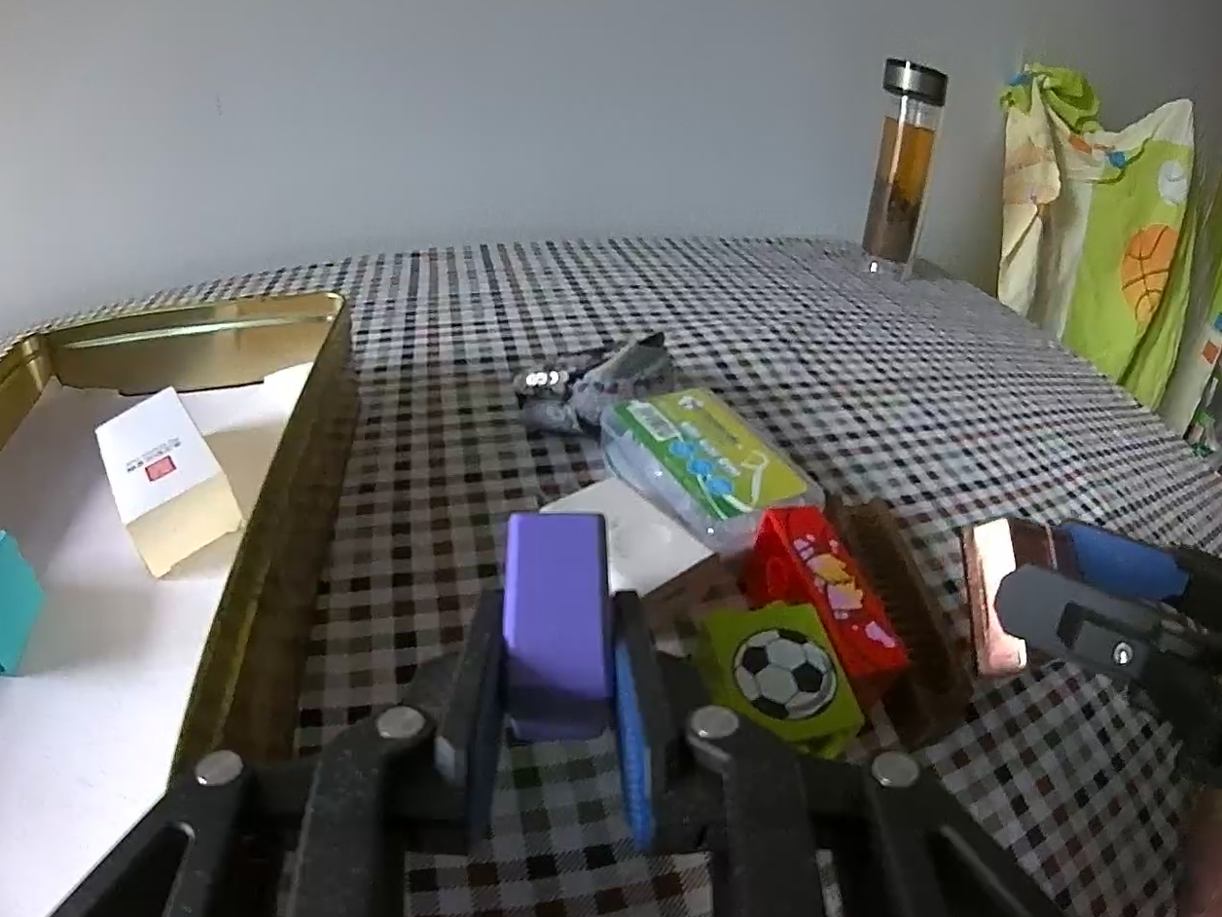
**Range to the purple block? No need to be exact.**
4 in.

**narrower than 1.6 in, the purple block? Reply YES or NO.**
YES.

